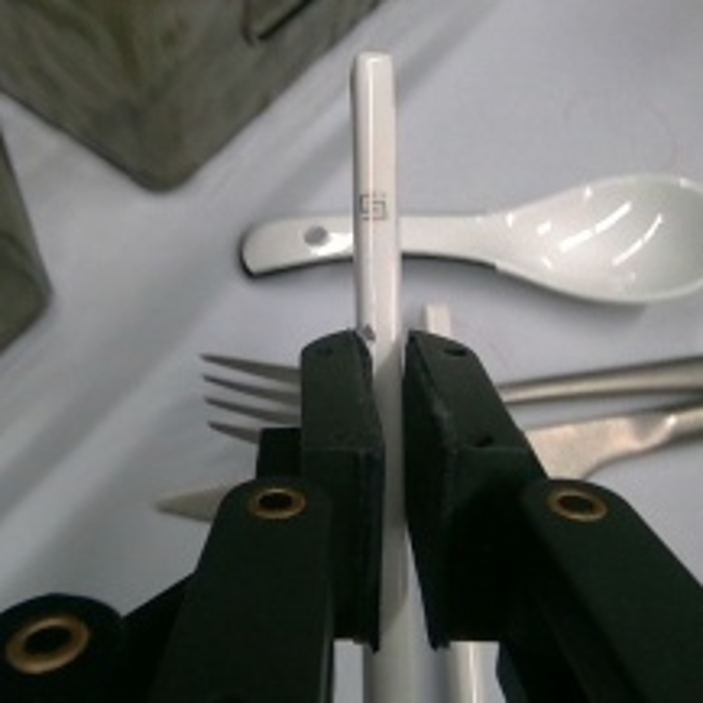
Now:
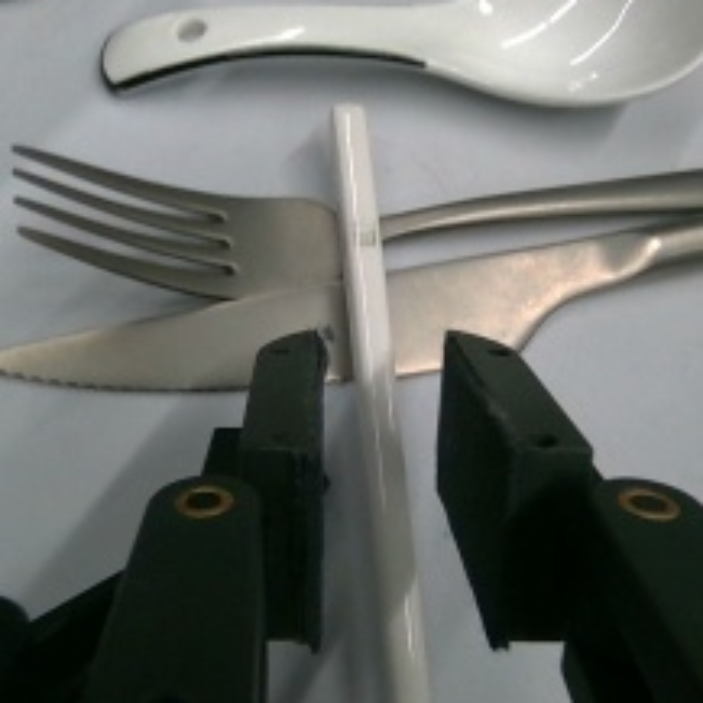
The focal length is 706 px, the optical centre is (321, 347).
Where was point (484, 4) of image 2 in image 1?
[544, 213]
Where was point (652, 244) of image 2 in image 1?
[671, 419]
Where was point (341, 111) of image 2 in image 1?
[431, 309]
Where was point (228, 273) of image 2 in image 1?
hidden
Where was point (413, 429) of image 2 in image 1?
hidden
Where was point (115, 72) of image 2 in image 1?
[253, 264]
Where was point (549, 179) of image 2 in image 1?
[591, 358]
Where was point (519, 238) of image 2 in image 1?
[566, 409]
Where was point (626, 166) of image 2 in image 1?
[654, 347]
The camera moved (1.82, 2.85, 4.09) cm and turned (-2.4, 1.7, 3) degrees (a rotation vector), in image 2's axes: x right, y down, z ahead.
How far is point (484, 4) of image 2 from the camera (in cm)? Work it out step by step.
Same point in image 1: (544, 213)
Lens distortion: small
Without the rotation = (544, 213) rotated by (2.4, -1.7, -3) degrees = (515, 172)
Shift in y = 172 - 4 = 168 px
Pixels from centre = 172 - 347 = -175 px
Depth = (focal length * move down - pixels from centre * move ahead) / shift = (706 * 2.85 - (-175) * 4.09) / 168 = (2012.1 - (-715.75)) / 168 = 2727.85 / 168 = 16.2 cm
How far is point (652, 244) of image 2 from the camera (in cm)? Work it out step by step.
Same point in image 1: (671, 419)
Lens distortion: small
Without the rotation = (671, 419) rotated by (2.4, -1.7, -3) degrees = (647, 371)
Shift in y = 371 - 244 = 127 px
Pixels from centre = 371 - 347 = 24 px
Depth = (focal length * move down - pixels from centre * move ahead) / shift = (706 * 2.85 - 24 * 4.09) / 127 = (2012.1 - 98.16) / 127 = 1913.94 / 127 = 15.1 cm
